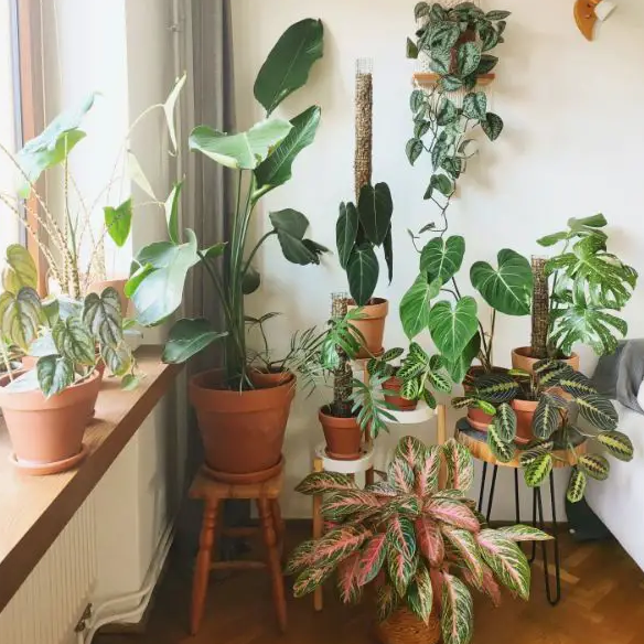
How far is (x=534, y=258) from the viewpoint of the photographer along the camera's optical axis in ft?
6.95

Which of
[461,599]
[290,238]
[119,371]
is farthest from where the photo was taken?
[290,238]

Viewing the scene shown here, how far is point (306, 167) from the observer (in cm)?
239

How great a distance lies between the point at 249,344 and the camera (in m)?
2.48

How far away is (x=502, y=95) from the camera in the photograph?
236 cm

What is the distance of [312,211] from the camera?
2412 mm

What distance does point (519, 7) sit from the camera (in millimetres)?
2312

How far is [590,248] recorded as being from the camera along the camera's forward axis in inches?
75.7

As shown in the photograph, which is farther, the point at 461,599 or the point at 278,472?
the point at 278,472

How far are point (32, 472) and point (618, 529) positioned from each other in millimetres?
1824

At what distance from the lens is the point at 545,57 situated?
2.34 meters

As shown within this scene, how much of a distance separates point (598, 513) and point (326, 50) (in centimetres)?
185

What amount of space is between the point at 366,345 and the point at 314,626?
85cm

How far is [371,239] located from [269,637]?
1199mm

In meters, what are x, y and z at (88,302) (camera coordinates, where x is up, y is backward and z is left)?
(0.03, -1.08, 0.37)

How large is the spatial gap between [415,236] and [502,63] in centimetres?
66

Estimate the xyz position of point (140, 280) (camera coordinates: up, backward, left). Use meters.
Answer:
(0.08, -1.39, 0.37)

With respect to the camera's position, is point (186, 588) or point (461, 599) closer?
point (461, 599)

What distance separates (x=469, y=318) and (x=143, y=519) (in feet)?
3.55

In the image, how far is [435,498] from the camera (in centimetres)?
184

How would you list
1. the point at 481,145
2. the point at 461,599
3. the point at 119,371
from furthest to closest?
the point at 481,145, the point at 461,599, the point at 119,371

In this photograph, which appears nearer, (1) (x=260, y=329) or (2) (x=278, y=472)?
(2) (x=278, y=472)

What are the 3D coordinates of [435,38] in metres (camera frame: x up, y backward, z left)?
(0.89, -2.14, -0.36)
